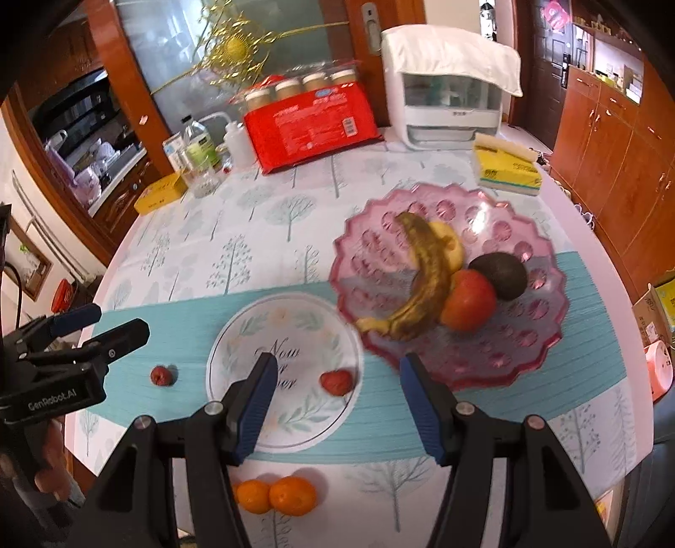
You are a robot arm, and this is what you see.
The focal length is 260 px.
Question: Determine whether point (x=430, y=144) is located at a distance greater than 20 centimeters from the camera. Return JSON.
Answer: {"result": true}

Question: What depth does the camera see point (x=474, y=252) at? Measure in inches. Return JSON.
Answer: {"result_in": 12.4}

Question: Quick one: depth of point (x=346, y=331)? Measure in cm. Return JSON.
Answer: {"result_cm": 30.1}

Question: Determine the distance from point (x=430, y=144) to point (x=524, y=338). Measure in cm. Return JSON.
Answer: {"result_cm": 47.0}

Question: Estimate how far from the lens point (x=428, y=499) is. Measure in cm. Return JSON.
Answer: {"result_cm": 18.1}

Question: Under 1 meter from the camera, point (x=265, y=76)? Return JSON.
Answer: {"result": true}

